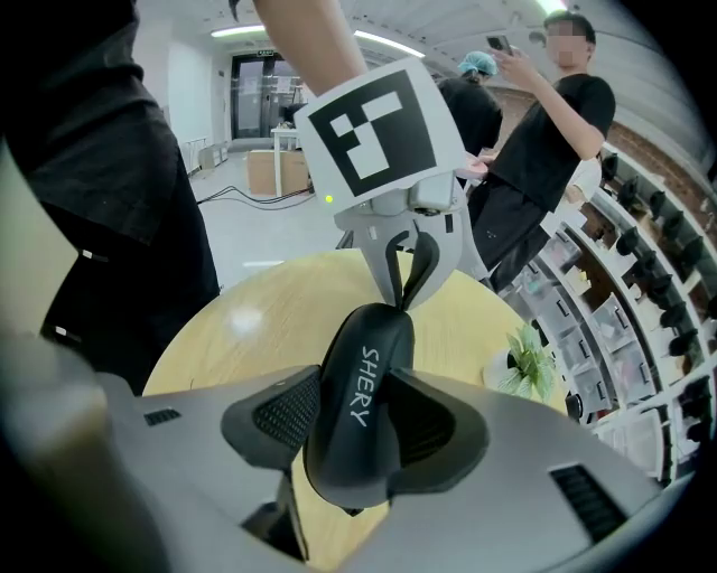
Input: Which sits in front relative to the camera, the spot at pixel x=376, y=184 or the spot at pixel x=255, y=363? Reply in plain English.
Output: The spot at pixel x=376, y=184 is the nearer one.
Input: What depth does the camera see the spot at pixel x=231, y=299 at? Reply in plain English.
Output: I'd estimate 0.168 m.
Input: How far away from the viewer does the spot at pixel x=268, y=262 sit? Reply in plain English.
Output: Maybe 1.210 m.
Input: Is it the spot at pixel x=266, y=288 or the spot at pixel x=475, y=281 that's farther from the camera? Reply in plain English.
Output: Probably the spot at pixel x=475, y=281.
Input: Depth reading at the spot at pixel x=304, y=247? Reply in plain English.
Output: Around 1.385 m.
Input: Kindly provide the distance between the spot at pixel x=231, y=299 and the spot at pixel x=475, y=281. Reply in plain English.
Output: About 0.390 m apart.
